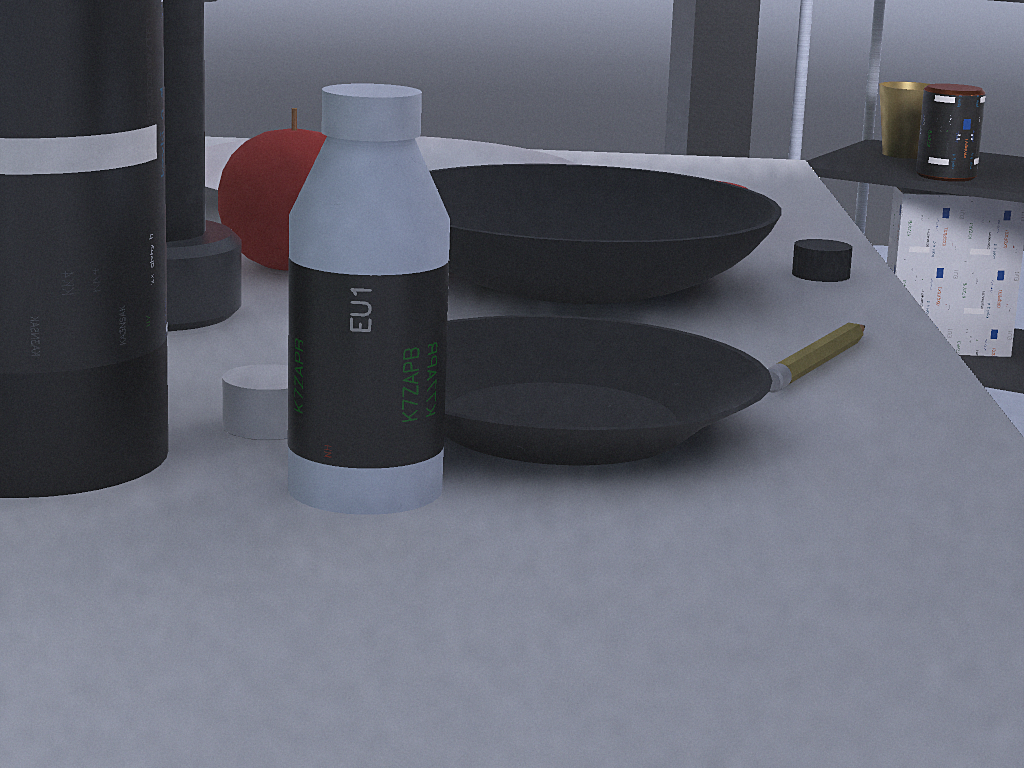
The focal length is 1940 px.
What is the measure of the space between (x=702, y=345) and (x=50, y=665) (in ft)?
1.042

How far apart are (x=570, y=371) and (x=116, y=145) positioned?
8.51 inches

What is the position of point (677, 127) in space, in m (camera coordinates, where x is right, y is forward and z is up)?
(0.193, 2.267, 0.299)

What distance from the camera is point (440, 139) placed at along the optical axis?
1184 mm

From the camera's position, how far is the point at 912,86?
8.386ft

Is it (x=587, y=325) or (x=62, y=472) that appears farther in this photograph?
(x=587, y=325)

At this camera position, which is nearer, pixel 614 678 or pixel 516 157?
pixel 614 678

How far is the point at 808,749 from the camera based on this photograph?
1.498 ft

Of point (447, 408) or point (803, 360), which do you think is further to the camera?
point (803, 360)

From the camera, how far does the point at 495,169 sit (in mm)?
974

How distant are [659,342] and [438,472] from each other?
0.509 ft

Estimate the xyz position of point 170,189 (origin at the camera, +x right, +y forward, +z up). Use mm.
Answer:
(-139, 792, 79)

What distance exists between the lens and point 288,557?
1.841 ft

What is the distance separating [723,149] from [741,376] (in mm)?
1462

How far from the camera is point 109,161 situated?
1.921 ft

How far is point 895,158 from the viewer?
2.514 metres

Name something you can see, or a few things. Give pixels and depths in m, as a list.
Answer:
- pencil [814, 355]: 0.770 m

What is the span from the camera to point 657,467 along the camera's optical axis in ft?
2.139
